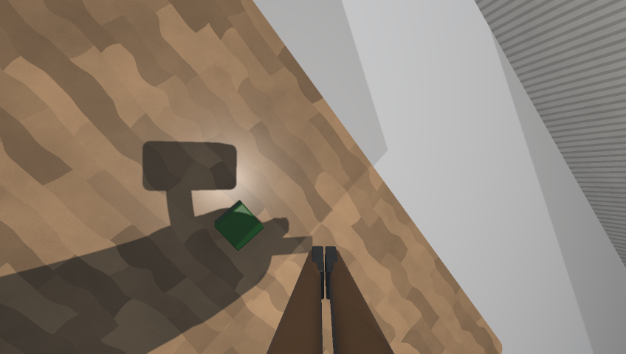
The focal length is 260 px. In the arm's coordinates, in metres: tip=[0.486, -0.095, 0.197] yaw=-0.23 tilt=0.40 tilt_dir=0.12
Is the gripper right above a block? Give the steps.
Block: pixel (238, 225)
Where the gripper would land: (278, 222)
Offset right in the image ≈ -0.039 m
Offset up in the image ≈ 0.005 m
Image right, in the arm's axes = (cos(yaw), sin(yaw)) = (cos(-0.23), sin(-0.23)) = (0.974, -0.228)
Image up, in the arm's axes = (-sin(yaw), cos(yaw)) = (0.228, 0.974)
Move = offset right · image right + offset up · image up = -0.039 · (0.974, -0.228) + 0.005 · (0.228, 0.974) = (-0.037, 0.014) m
Goal = tip + move = (0.486, -0.095) + (-0.037, 0.014) = (0.449, -0.081) m
Distance to move = √((-0.037)² + 0.014²) = 0.040 m
Lined up (within 0.02 m)? 0.040 ≥ 0.02, so no
